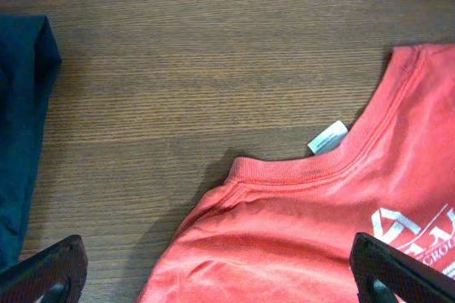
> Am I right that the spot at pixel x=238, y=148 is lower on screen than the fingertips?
no
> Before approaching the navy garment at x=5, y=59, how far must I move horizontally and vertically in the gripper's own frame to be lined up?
left 12.6 centimeters; up 5.1 centimeters
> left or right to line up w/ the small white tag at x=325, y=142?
right
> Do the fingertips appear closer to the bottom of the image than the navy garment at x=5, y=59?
yes
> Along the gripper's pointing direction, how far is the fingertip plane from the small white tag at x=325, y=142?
about 12.7 centimeters
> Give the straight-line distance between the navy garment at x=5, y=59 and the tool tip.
about 16.6 centimeters
